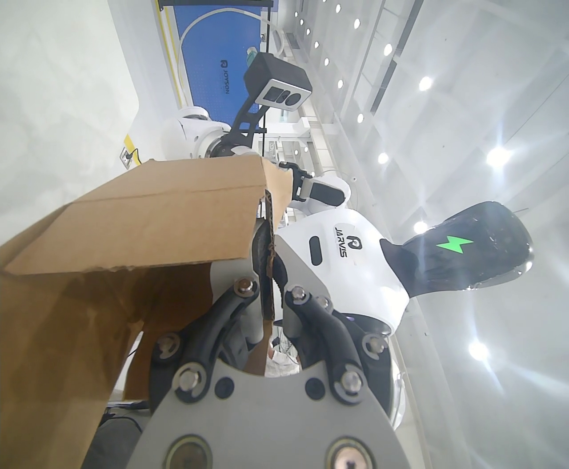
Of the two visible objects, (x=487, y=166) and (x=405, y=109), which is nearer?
(x=487, y=166)

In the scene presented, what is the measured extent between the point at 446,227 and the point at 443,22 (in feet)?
16.745

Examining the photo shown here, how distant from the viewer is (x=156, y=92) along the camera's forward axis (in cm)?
209.3

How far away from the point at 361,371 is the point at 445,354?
4997 mm

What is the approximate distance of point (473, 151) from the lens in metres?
3.062

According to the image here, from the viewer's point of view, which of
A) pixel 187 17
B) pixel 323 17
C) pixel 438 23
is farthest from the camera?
pixel 323 17

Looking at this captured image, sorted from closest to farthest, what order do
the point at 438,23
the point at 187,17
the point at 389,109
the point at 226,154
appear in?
the point at 226,154
the point at 187,17
the point at 438,23
the point at 389,109

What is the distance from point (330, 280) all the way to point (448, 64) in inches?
194.37

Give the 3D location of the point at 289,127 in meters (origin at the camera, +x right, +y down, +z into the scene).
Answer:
(0.503, -3.168, 5.991)

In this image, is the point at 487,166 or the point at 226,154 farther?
the point at 487,166

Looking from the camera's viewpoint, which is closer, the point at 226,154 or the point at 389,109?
the point at 226,154

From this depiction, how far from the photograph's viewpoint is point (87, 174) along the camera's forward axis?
38.7 centimetres

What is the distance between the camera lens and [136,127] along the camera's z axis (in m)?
1.708

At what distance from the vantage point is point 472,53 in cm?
282.9

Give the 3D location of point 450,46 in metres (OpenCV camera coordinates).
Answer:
(2.915, -3.137, 3.095)

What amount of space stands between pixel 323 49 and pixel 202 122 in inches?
295.08

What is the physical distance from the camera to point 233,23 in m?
2.142

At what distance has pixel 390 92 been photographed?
14.213 ft

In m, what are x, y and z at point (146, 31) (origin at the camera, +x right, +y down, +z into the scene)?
(-1.171, -1.928, 1.809)

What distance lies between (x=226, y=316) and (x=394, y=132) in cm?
553.0

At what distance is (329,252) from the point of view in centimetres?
42.1

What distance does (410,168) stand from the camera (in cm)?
406.9

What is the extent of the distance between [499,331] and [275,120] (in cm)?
645.9
